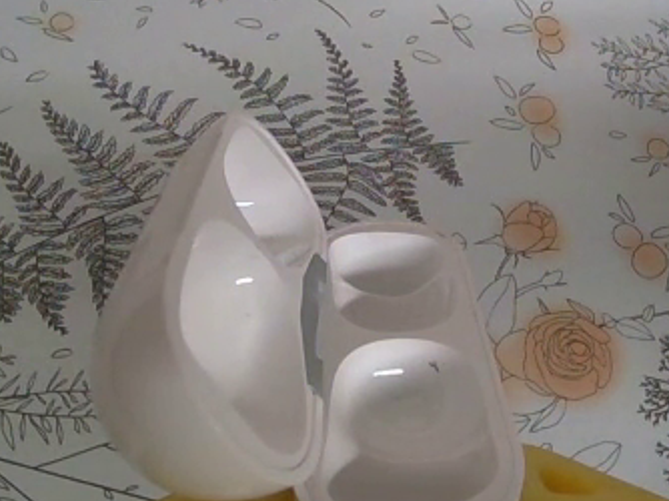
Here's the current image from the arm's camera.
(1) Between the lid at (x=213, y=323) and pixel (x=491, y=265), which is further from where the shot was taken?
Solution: pixel (x=491, y=265)
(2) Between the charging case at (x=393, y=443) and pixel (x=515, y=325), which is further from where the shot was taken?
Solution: pixel (x=515, y=325)
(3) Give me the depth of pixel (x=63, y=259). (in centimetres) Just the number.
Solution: 22.0
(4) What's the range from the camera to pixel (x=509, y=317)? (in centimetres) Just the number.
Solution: 22.5
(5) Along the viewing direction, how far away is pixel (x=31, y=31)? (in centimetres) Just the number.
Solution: 24.9
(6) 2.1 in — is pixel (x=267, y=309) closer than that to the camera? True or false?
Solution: false
